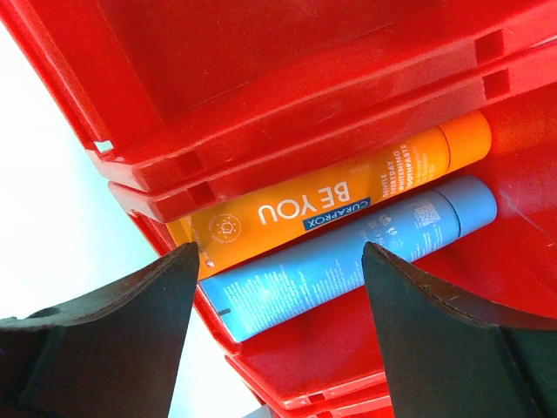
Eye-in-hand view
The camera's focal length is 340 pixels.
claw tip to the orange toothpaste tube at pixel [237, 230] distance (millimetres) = 21
